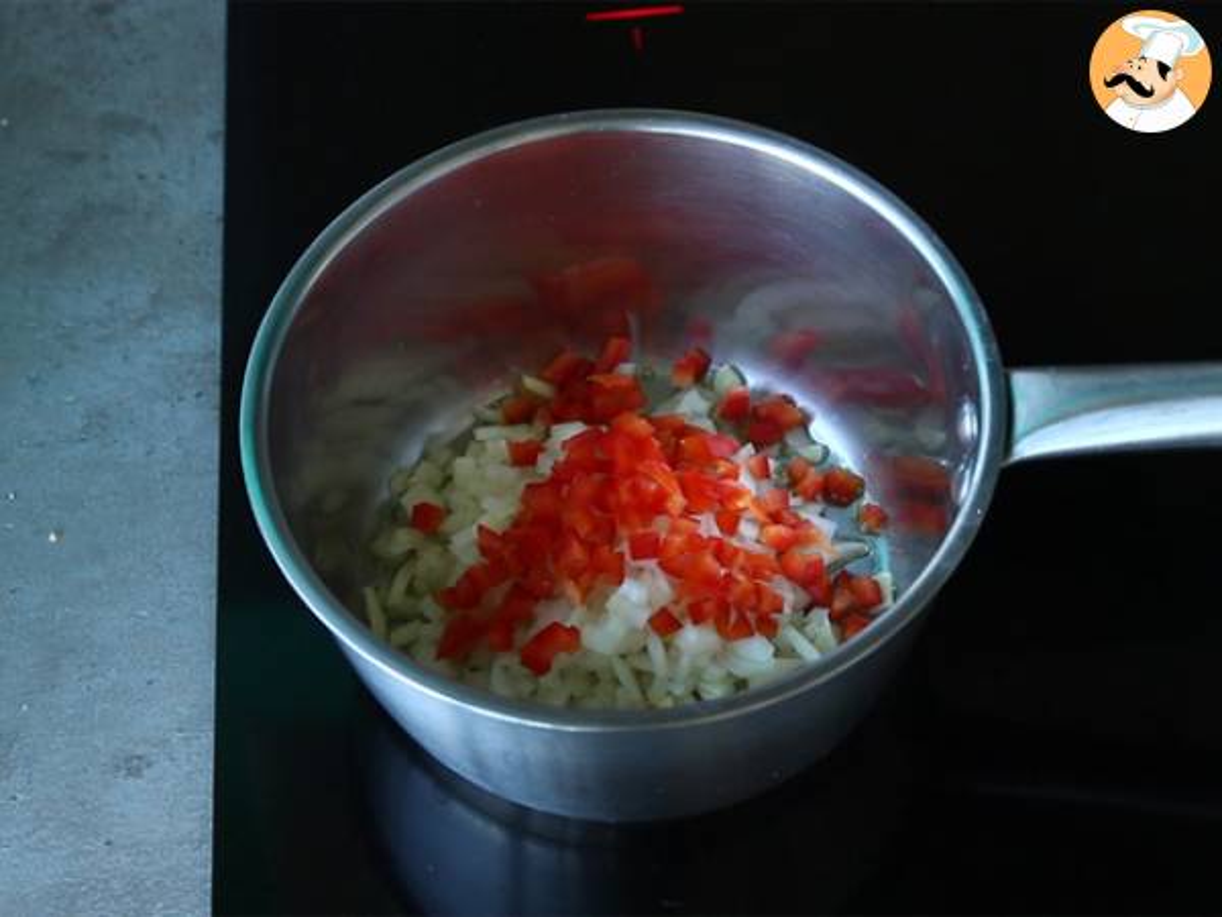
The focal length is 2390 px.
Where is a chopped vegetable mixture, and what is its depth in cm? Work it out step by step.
Pixel: (626, 541)
Endpoints: (377, 557), (886, 520)
Size in pixels = sqrt((886 - 377)^2 + (557 - 520)^2) = 510 px
True size ≈ 13.1 cm
Depth = focal length * true size / size in pixels = 2390 * 13.1 / 510 = 61.4 cm
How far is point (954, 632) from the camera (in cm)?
61.1
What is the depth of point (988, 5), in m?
0.721
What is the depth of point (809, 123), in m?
0.693
